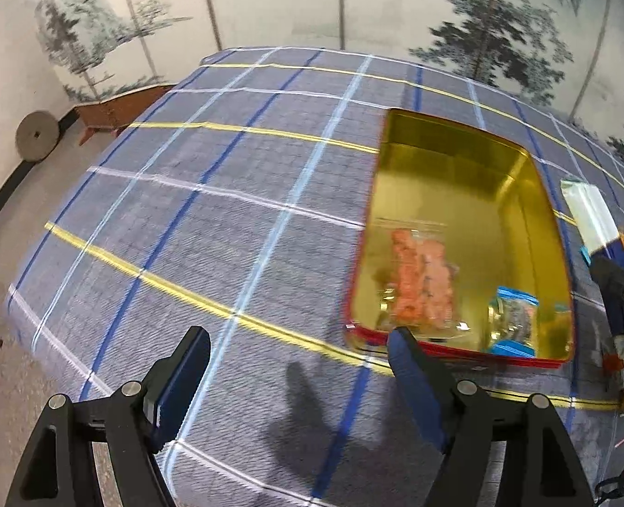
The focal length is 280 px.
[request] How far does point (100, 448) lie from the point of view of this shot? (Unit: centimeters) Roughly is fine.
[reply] Approx. 14 cm.
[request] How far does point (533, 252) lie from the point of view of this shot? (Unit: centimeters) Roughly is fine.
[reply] Approx. 22 cm.
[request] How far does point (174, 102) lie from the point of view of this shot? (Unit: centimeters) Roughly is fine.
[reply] Approx. 40 cm.
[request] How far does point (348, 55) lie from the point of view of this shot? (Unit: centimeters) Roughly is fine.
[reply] Approx. 47 cm.
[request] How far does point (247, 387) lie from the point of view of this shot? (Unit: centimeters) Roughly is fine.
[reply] Approx. 18 cm.
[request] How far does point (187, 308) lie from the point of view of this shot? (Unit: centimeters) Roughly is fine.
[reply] Approx. 21 cm.
